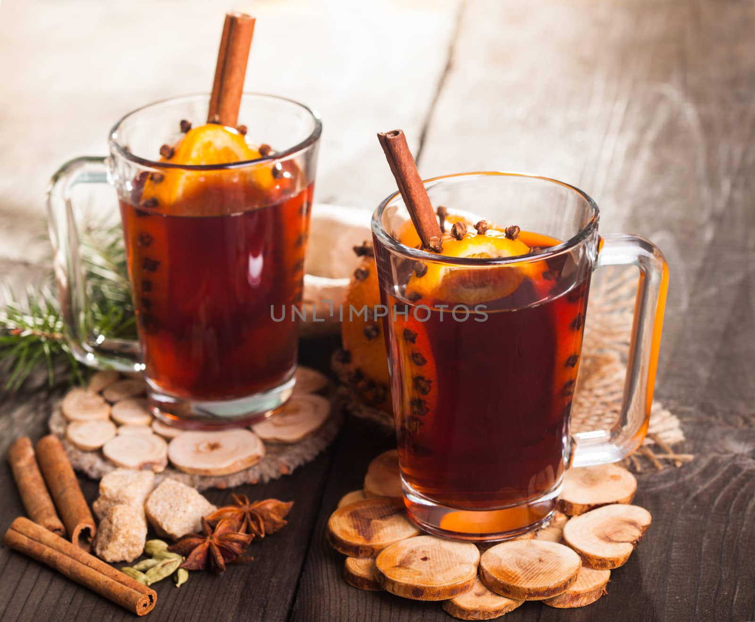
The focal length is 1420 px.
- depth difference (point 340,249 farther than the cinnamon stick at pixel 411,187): 154 mm
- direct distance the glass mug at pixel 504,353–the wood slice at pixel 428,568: 81 mm
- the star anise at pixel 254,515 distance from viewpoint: 535 mm
